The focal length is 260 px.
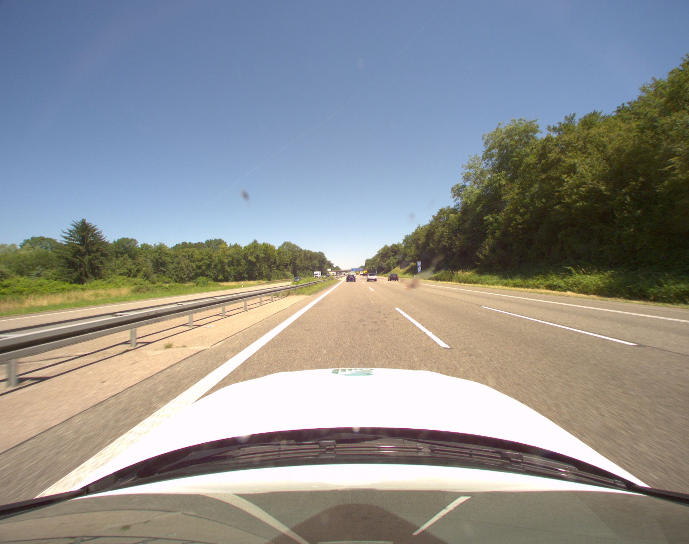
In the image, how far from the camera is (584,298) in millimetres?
13090

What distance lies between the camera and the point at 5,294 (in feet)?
120

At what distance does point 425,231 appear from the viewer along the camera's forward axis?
6929cm

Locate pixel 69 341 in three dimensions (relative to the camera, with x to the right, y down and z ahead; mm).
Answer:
(-4484, 1118, 4128)

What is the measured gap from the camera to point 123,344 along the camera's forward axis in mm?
6006

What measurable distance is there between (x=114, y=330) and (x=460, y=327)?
7800mm

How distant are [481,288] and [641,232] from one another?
34.0 ft

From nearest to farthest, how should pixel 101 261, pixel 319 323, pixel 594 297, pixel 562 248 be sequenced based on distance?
pixel 319 323, pixel 594 297, pixel 562 248, pixel 101 261

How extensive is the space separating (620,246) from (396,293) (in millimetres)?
15505

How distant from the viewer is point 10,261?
177 ft

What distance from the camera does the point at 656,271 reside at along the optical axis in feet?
48.0

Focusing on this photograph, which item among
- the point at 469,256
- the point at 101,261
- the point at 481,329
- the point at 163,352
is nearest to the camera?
the point at 163,352

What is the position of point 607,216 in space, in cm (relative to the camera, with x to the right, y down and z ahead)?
(1936, -401, 1935)

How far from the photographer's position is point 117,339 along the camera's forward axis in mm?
6544

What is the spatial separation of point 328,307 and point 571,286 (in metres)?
16.9

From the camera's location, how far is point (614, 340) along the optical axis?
212 inches

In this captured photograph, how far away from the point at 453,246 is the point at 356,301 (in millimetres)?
35452

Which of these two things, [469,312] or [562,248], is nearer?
[469,312]

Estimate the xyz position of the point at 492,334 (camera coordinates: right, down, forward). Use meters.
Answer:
(3.44, 1.51, 6.21)

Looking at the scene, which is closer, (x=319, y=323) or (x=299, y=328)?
(x=299, y=328)

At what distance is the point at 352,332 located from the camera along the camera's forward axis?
6.63m

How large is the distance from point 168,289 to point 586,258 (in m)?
58.3

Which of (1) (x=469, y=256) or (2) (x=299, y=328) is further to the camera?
(1) (x=469, y=256)
